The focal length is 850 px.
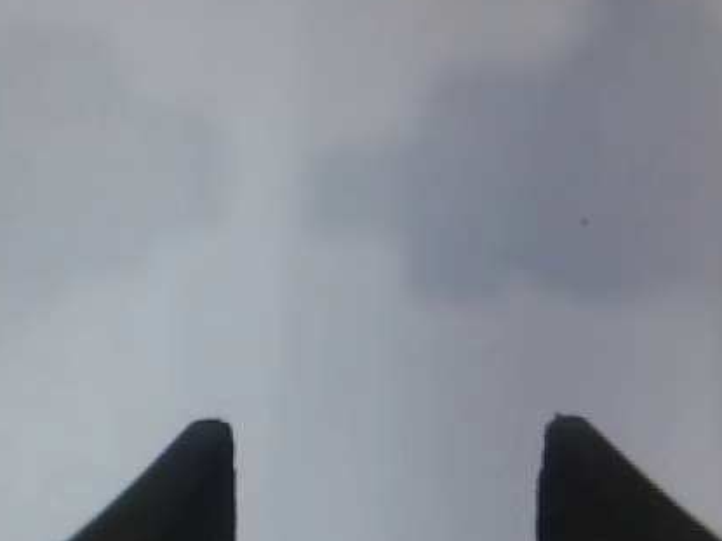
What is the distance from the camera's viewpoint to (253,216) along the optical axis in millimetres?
234

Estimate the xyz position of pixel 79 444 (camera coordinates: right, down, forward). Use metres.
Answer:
(-0.076, 0.047, 0.232)

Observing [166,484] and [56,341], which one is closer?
[166,484]

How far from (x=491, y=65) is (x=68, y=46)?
0.114 metres

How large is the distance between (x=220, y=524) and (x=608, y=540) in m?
0.047

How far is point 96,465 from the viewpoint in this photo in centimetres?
23.3

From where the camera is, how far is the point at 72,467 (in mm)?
232

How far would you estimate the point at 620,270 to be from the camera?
0.803ft

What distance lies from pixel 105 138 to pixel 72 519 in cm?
10.2

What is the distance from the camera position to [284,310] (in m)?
0.236

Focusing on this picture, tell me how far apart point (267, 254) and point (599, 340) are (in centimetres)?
9.8

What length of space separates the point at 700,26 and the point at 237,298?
0.498ft

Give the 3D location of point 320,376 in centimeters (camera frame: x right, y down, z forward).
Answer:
(-1.1, 2.9, 23.8)

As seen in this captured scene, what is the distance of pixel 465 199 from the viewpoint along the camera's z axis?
0.786 ft

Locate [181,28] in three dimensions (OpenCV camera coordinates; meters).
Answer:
(-0.048, -0.065, 0.230)

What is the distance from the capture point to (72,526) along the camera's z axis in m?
0.233

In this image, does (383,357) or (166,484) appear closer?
(166,484)

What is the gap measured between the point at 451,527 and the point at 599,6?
0.502 ft

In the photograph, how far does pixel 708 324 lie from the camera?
24.8 centimetres

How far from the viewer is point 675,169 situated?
0.803 feet

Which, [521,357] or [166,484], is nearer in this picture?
[166,484]
